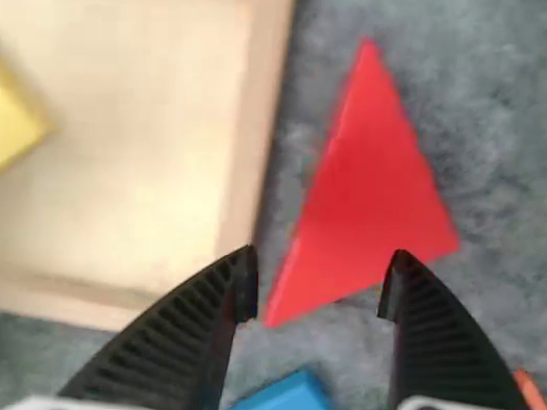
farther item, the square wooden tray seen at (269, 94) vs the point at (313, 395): The point at (313, 395).
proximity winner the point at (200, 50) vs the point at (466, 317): The point at (466, 317).
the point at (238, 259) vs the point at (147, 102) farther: The point at (147, 102).
